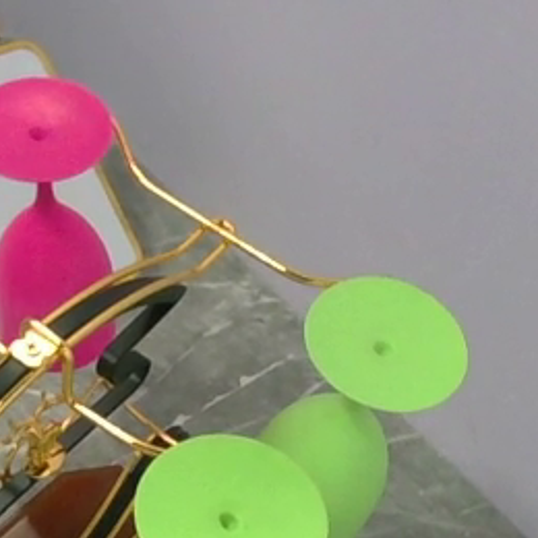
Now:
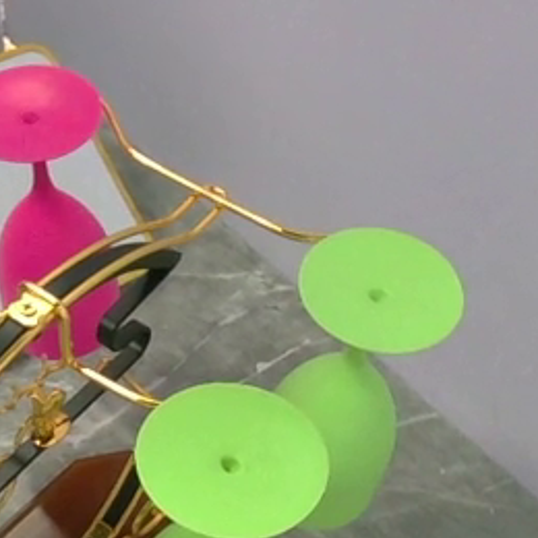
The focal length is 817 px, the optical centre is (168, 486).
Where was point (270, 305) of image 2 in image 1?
[255, 317]
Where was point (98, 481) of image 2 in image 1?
[84, 497]
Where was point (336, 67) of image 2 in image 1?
[334, 85]
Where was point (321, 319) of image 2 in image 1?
[324, 369]
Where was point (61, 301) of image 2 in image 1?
[65, 341]
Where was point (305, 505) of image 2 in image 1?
out of view
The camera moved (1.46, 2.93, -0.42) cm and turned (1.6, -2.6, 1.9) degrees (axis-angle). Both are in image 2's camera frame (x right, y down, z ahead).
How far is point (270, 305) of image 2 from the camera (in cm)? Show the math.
Match in image 1: (255, 317)
Lens distortion: small
With the camera's turn undone = (255, 317) rotated by (-1.6, 2.6, -1.9) degrees = (287, 336)
Disparity in y = 336 - 305 = 31 px
Pixels from centre = 336 - 486 = -150 px
Depth = (focal length · move down - pixels from centre · move ahead) / disparity = (817 · 2.93 - (-150) · (-0.42)) / 31 = (2393.81 - 63) / 31 = 2330.81 / 31 = 75.2 cm
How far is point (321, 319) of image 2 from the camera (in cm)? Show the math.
Match in image 1: (324, 369)
Lens distortion: small
With the camera's turn undone = (324, 369) rotated by (-1.6, 2.6, -1.9) degrees = (358, 385)
Disparity in y = 385 - 319 = 66 px
Pixels from centre = 385 - 486 = -101 px
Depth = (focal length · move down - pixels from centre · move ahead) / disparity = (817 · 2.93 - (-101) · (-0.42)) / 66 = (2393.81 - 42.42) / 66 = 2351.39 / 66 = 35.6 cm
